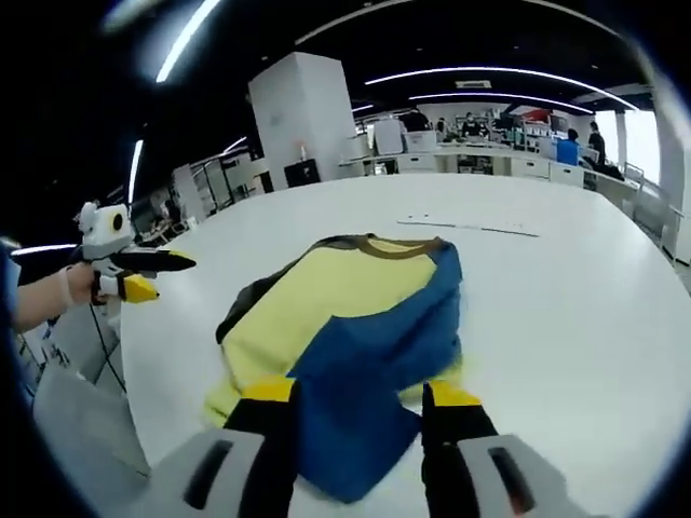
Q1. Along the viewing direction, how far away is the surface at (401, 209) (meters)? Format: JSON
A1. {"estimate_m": 0.520}

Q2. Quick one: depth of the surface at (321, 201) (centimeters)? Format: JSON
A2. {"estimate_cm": 77.8}

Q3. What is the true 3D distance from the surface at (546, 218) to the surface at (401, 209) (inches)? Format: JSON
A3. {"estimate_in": 13.8}

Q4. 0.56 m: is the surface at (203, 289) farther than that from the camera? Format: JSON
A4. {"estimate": false}

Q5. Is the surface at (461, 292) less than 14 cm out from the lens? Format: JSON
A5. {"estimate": false}

